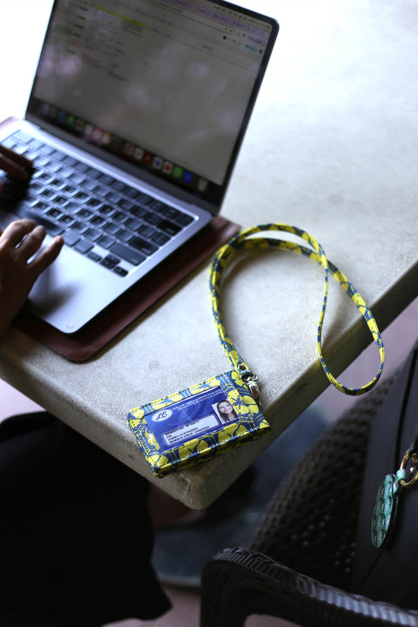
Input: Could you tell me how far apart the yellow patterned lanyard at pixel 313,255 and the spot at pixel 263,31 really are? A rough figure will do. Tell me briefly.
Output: 8 inches
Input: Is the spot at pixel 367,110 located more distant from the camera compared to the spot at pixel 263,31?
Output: Yes
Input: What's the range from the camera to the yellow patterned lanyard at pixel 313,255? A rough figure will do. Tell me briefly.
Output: 33 inches or so.
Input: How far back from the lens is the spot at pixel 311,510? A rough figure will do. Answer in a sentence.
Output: I'd say 34 inches.
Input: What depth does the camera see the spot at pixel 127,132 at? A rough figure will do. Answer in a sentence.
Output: The spot at pixel 127,132 sits about 36 inches away.
